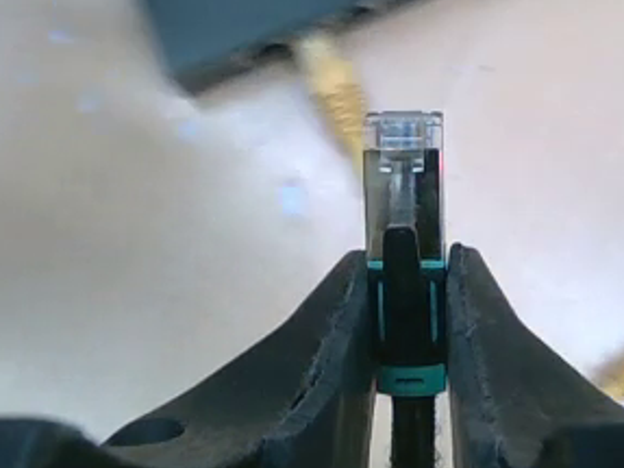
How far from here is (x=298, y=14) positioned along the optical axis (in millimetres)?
247

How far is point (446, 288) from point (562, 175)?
0.487 ft

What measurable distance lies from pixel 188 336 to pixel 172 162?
0.052 meters

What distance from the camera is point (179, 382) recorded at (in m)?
0.263

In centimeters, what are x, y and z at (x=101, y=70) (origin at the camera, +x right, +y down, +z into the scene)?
(-6.4, -5.1, 27.4)

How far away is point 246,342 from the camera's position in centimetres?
26.3

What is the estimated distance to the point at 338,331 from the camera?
10.5 centimetres

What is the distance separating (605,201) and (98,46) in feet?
0.540

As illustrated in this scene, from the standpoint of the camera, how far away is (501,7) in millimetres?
267

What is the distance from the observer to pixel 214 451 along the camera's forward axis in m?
0.069

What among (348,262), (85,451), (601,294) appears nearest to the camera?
(85,451)

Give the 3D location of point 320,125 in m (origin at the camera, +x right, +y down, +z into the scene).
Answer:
(0.003, -0.034, 0.268)

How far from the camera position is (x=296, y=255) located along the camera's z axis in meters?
0.264

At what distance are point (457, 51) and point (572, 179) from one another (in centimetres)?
5.5

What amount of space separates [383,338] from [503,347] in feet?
0.099

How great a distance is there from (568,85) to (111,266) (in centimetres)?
15.0

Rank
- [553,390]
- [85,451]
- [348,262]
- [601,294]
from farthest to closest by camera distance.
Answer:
1. [601,294]
2. [348,262]
3. [553,390]
4. [85,451]

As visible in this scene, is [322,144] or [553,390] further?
[322,144]

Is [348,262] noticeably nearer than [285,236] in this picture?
Yes

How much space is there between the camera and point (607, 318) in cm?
25.6

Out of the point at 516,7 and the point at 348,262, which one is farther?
the point at 516,7

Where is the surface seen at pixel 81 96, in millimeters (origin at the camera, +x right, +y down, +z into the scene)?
(-70, -42, 273)

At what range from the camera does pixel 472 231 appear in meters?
0.261
